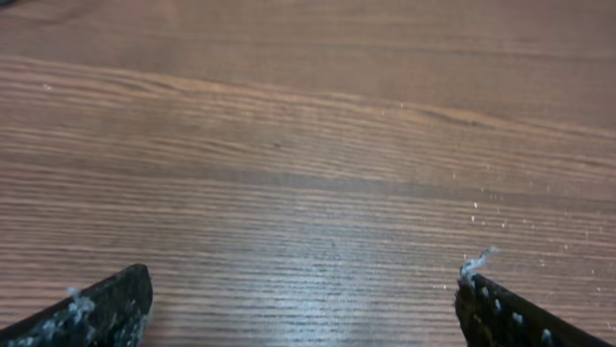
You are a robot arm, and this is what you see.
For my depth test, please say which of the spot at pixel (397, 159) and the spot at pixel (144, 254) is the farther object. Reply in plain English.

The spot at pixel (397, 159) is deeper.

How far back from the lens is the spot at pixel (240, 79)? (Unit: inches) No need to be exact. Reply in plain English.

9 inches or so.

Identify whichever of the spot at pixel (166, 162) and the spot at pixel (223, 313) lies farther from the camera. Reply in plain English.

the spot at pixel (166, 162)

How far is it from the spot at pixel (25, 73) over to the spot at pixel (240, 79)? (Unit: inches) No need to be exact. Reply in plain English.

~5 inches

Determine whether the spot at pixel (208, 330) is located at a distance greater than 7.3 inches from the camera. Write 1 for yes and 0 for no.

0

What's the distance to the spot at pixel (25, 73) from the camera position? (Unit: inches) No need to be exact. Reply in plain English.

8 inches or so.

